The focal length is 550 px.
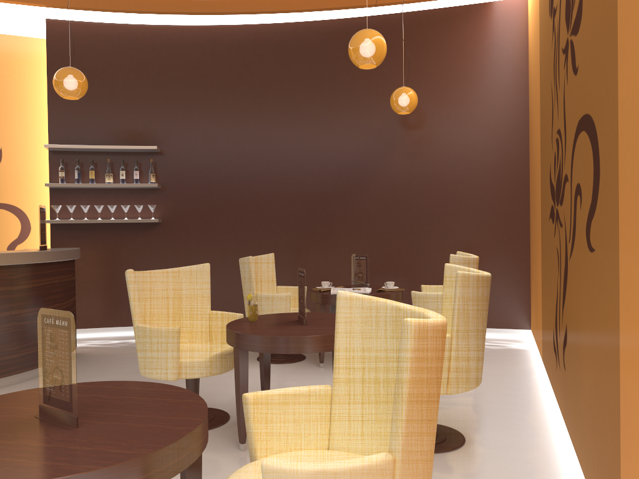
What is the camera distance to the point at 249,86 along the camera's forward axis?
22.4 ft

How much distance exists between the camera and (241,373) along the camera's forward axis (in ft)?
10.2

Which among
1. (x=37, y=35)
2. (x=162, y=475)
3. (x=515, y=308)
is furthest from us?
(x=37, y=35)

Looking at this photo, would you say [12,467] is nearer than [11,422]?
Yes

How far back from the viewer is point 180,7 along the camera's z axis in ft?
21.5

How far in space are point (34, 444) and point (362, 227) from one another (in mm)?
5391

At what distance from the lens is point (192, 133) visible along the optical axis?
6.84 m

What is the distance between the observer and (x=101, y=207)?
656 centimetres

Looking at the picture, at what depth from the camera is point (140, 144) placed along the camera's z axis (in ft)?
22.3

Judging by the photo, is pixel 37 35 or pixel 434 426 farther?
pixel 37 35

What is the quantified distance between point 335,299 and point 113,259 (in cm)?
327

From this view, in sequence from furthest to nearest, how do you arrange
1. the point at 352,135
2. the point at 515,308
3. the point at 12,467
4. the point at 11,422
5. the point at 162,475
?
the point at 352,135 > the point at 515,308 > the point at 11,422 > the point at 162,475 > the point at 12,467

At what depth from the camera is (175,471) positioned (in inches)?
58.4

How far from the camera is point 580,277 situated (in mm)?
2585

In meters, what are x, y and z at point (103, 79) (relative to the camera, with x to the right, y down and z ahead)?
(-2.62, -1.94, 6.70)

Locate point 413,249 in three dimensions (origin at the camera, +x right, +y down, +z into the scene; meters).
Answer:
(1.11, 0.12, 6.53)

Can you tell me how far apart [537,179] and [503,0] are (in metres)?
2.42

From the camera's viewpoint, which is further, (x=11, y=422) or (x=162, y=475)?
(x=11, y=422)

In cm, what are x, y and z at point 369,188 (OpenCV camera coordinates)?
(60, -61, 664)

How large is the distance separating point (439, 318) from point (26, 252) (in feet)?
13.7

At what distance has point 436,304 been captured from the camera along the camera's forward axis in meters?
4.92

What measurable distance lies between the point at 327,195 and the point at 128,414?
5189 mm

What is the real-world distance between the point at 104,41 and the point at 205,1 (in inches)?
52.3
